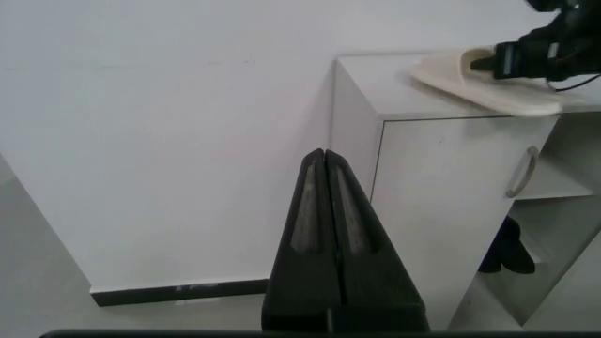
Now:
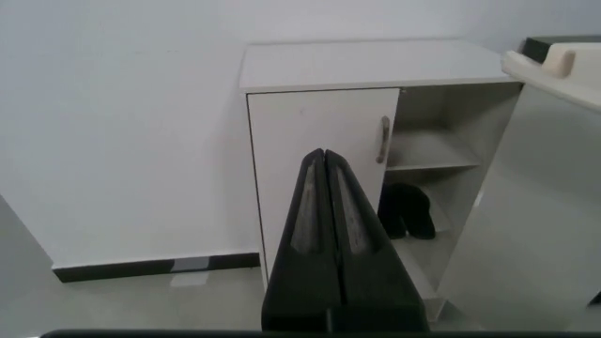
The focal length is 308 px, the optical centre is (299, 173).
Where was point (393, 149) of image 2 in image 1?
hidden
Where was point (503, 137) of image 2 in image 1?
out of view
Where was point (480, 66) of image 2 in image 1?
out of view
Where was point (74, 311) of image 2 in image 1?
out of view
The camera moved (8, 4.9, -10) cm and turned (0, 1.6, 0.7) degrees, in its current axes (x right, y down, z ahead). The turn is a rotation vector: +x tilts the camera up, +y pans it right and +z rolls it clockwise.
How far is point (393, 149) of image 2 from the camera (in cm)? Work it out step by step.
In image 1: hidden, so can't triangulate
Estimated depth: about 63.2 cm
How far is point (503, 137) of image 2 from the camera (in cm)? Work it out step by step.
In image 1: out of view, so can't triangulate
Estimated depth: about 54.3 cm
